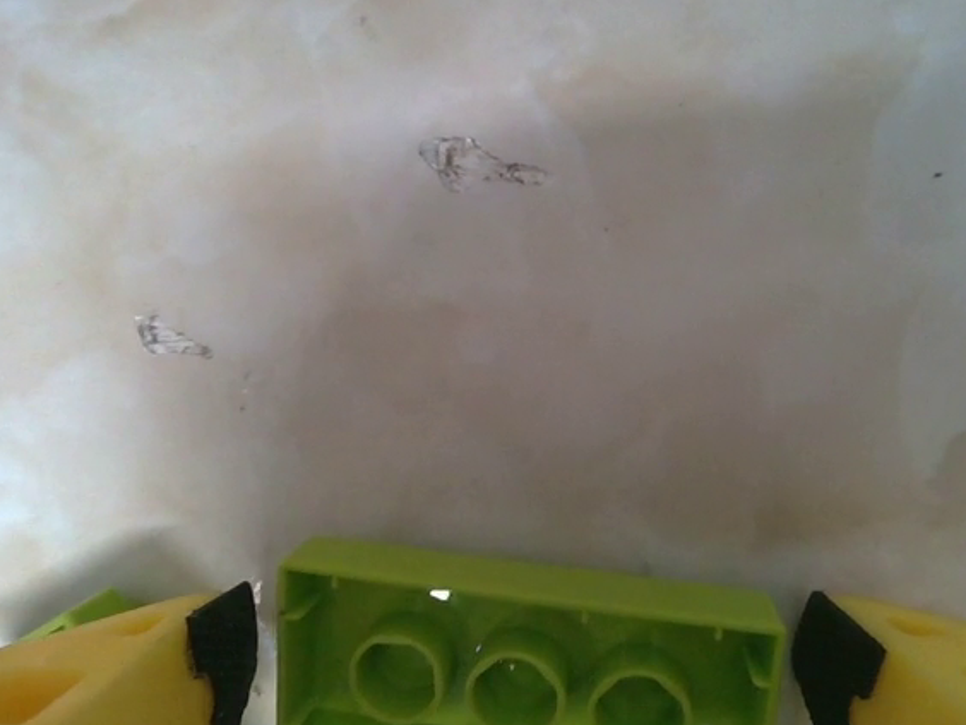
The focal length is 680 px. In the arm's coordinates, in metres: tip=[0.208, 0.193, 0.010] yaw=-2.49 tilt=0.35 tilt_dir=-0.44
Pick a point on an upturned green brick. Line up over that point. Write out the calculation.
Upturned green brick: at (487, 691)
Spot straight below the gripper: (525, 625)
Offset right in the picture ≈ -0.005 m
Offset up in the picture ≈ -0.008 m
Picture right, in the arm's axes = (cos(yaw), sin(yaw)) = (cos(-2.49), sin(-2.49)) = (-0.795, -0.606)
Picture up, in the arm's axes = (-sin(yaw), cos(yaw)) = (0.606, -0.795)
Move = offset right × picture right + offset up × picture up = -0.005 × (-0.795, -0.606) + (-0.008) × (0.606, -0.795) = (-0.001, 0.009) m
Goal = tip + move = (0.208, 0.193) + (-0.001, 0.009) = (0.207, 0.202) m
Length of the move = √((-0.001)² + 0.009²) = 0.009 m
Already lined up (within 0.02 m)? 0.009 < 0.02, so yes
